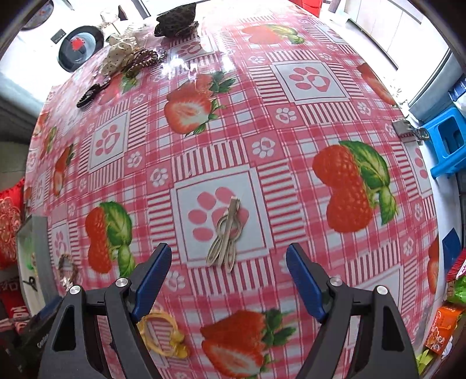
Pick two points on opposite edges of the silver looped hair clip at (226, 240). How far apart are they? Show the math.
True size ≈ 5.5 cm
Endpoints: (218, 266), (239, 199)
Apparent size = √((239 - 218)² + (266 - 199)²) = 70 px
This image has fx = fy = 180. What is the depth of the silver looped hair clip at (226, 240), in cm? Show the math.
Distance = focal length · true size / apparent size = 180 · 5.5 / 70 = 14.1 cm
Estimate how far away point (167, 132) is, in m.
0.165
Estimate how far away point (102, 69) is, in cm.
21.4
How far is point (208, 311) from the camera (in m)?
0.128
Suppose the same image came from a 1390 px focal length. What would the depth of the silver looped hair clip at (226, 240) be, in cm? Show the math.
Distance = focal length · true size / apparent size = 1390 · 5.5 / 70 = 109.2 cm
